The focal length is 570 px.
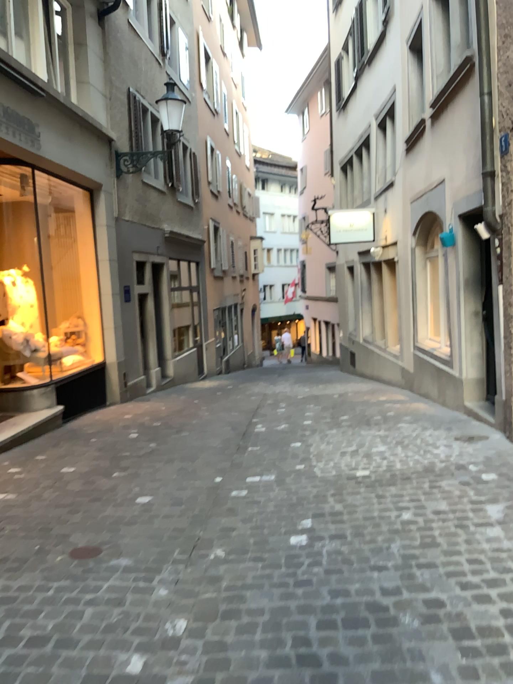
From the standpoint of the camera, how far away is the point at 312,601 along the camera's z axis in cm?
249

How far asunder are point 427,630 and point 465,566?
1.93ft

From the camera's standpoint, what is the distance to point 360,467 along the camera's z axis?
4430mm

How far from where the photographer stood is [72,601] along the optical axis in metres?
2.58

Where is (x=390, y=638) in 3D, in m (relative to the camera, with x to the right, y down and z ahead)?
(0.52, 1.17, 2.19)

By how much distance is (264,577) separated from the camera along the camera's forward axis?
108 inches

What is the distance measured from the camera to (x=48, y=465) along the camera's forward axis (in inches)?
193

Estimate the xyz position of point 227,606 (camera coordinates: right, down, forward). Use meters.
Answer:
(-0.12, 1.19, 2.50)

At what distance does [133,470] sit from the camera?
4.72 meters

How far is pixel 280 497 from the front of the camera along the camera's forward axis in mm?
3924

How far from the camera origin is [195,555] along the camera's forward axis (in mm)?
3041

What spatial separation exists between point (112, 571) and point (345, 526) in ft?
4.31

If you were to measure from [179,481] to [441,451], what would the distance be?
6.93ft

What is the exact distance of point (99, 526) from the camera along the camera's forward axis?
3482 mm

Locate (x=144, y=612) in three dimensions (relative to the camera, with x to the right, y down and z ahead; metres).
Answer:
(-0.48, 1.21, 2.49)
